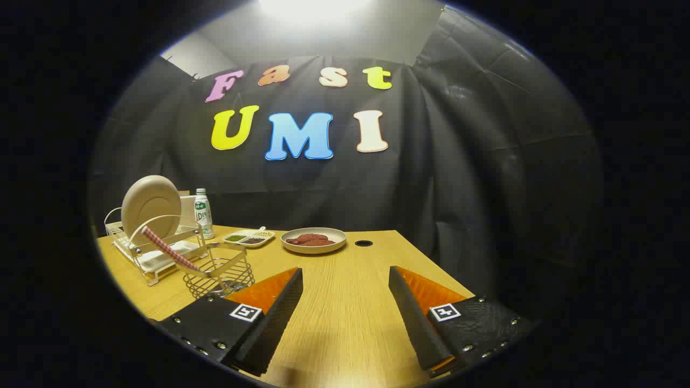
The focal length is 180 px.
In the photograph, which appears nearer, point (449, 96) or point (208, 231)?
point (208, 231)

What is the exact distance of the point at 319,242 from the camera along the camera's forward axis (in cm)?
47.7

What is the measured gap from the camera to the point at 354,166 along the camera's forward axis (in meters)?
0.835

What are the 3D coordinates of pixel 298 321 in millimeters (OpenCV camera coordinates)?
(-67, 180, 169)

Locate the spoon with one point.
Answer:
[164,248]

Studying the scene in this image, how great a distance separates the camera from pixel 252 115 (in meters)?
0.769

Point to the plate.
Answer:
(151,205)

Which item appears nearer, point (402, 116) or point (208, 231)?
point (208, 231)

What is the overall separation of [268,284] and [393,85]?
4.097 feet

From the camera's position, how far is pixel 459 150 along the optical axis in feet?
2.204

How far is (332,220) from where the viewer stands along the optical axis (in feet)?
2.672

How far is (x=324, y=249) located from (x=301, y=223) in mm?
401

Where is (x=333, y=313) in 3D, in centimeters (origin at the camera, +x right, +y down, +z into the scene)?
(-2.2, 17.8, 19.6)

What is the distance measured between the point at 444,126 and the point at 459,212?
0.495 metres

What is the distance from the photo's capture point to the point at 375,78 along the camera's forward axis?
2.891 ft

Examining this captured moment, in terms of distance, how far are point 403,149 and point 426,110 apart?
1.143 feet

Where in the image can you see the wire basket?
(219, 276)

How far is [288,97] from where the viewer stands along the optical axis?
80.4 centimetres

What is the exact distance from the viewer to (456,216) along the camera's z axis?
0.679m

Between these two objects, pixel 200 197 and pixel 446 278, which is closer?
pixel 446 278
